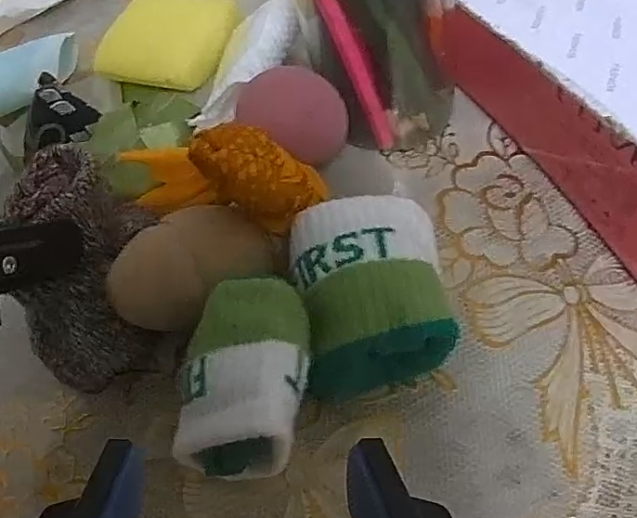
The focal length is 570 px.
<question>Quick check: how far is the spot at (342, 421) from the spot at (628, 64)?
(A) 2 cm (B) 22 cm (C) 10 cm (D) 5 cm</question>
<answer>B</answer>
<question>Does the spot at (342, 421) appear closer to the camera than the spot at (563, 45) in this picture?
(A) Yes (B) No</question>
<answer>A</answer>
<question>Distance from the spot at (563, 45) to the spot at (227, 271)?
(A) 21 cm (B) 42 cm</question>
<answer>A</answer>
